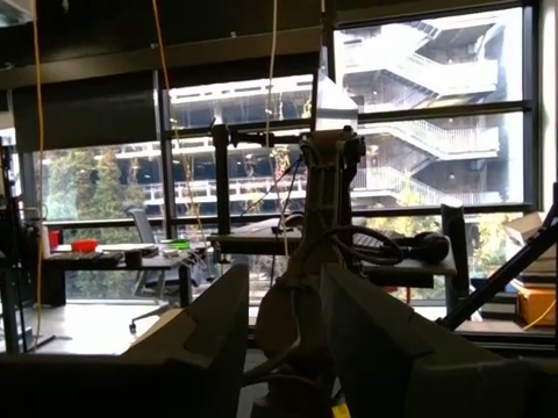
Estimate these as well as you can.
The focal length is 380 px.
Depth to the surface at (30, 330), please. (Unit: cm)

265.2 centimetres

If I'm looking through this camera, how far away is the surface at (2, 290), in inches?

92.7 inches

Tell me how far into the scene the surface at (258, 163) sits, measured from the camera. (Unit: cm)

321.3 centimetres

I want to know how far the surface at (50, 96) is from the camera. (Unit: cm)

332.0 centimetres

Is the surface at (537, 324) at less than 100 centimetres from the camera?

No

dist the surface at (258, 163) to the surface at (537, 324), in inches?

98.0 inches

